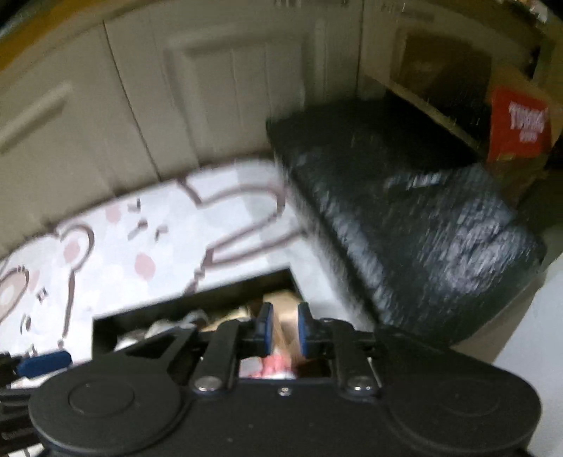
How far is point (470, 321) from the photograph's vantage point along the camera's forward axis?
0.176 metres

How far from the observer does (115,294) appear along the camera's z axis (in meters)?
0.278

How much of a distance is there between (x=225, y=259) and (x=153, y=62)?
0.275 meters

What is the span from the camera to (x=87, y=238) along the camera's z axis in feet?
1.097

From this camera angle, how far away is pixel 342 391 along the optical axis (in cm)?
5.3

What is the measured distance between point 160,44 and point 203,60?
63mm

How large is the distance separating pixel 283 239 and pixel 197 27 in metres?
0.296

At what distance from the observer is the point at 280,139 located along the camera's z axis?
319mm

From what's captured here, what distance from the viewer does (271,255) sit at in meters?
0.307

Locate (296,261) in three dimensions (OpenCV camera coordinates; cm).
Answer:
(1.2, 2.1, 30.2)

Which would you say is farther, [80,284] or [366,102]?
[366,102]

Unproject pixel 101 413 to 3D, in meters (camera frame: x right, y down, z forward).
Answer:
(-0.039, 0.036, 0.036)

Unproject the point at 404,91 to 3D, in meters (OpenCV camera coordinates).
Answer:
(0.164, -0.210, 0.290)

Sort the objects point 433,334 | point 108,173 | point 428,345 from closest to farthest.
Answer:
point 428,345 < point 433,334 < point 108,173

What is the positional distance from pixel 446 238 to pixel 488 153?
0.168 m

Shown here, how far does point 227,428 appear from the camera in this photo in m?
0.041

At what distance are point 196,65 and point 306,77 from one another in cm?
16.0

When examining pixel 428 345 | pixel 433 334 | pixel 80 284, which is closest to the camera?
pixel 428 345

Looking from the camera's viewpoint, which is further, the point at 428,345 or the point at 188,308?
the point at 188,308

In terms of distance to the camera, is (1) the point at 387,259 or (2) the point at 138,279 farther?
(2) the point at 138,279

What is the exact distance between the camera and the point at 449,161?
0.858ft

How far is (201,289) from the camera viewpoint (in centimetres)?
21.3

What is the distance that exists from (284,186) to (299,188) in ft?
0.272
